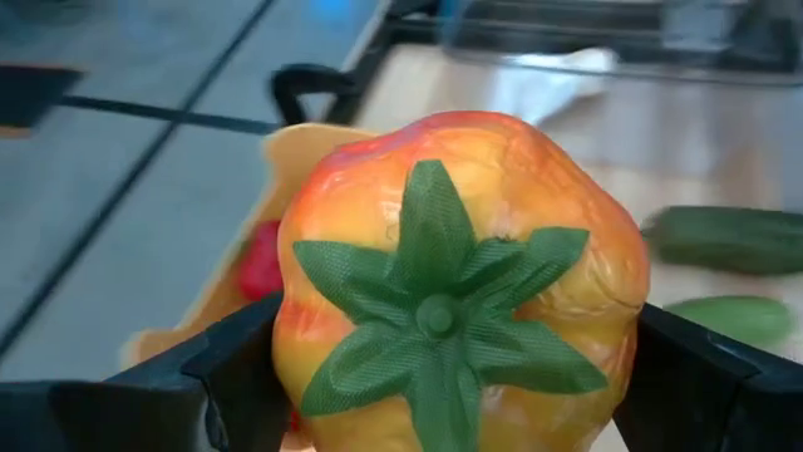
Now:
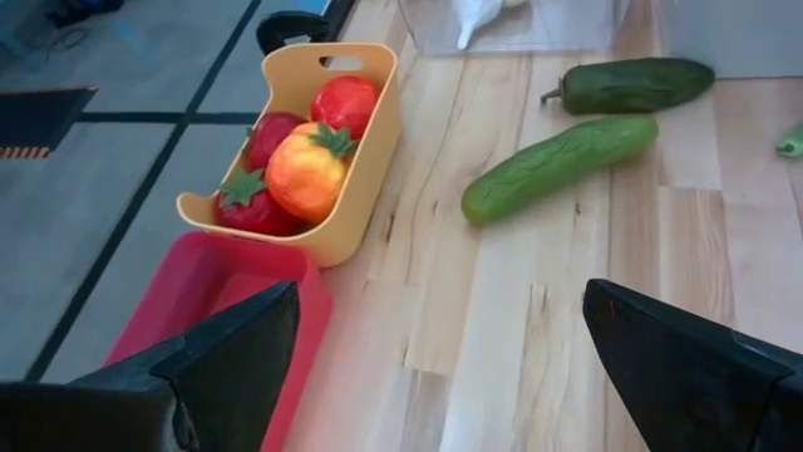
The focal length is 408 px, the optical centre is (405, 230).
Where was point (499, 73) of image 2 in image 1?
hidden
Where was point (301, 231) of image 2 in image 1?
hidden
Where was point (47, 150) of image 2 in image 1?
[22, 130]
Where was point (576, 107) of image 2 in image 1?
[676, 255]
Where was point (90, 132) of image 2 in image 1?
[72, 118]
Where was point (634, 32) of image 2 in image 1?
[738, 155]
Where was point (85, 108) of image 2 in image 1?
[70, 91]
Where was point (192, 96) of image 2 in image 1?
[187, 93]
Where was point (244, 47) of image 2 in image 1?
[249, 48]
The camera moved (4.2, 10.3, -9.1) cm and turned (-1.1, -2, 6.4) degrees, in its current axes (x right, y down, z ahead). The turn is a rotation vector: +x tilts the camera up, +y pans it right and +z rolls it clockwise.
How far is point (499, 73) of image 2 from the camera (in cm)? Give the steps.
Match in image 1: hidden, so can't triangulate
Depth by eye ≈ 42.2 cm
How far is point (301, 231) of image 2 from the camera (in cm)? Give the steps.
Match in image 1: hidden, so can't triangulate
Depth by eye ≈ 34.3 cm
